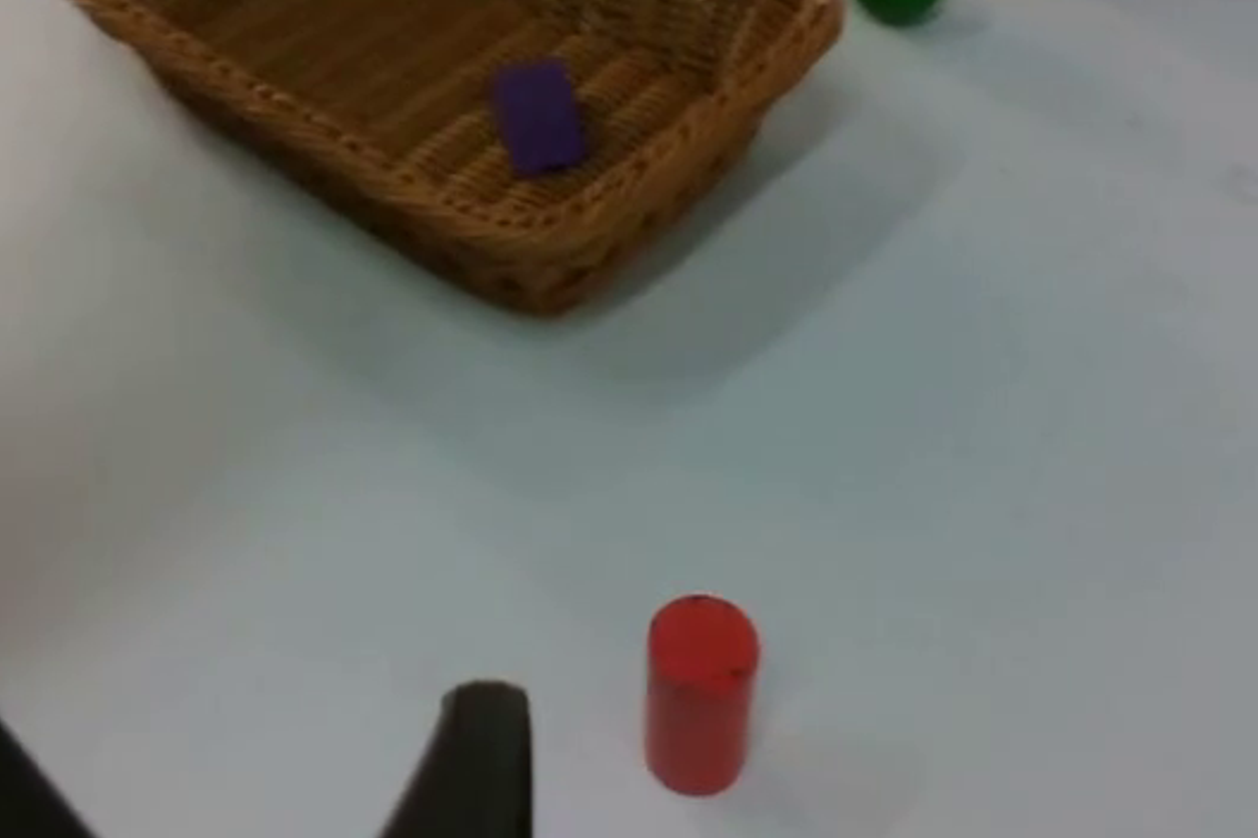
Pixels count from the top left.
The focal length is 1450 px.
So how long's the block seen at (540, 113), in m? 0.047
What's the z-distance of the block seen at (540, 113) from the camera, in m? 0.573
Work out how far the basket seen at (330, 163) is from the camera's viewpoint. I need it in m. 0.513
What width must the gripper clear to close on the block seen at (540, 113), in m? 0.032
